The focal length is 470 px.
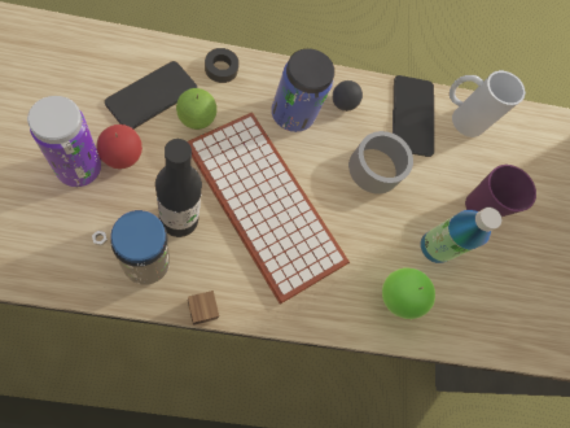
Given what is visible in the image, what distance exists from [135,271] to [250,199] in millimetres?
225

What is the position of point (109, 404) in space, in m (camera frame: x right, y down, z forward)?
(-0.476, 0.513, 1.224)

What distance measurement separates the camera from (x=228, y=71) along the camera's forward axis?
2.638 ft

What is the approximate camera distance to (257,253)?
0.71 metres

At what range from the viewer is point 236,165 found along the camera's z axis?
0.75 metres

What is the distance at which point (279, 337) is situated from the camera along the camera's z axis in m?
0.69

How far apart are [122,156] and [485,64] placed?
5.512ft

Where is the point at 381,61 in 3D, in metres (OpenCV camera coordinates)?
(0.362, -0.580, 1.812)

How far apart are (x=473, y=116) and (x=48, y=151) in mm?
687

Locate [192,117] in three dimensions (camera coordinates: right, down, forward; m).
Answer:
(-0.147, -0.153, 0.727)

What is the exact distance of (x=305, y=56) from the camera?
71.1 cm

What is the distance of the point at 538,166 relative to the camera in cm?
89.2

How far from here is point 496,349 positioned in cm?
75.4

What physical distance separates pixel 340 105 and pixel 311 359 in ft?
2.73

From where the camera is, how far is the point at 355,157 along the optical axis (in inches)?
30.68

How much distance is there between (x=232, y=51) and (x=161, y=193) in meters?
0.39

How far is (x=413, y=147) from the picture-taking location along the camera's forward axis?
2.761 ft
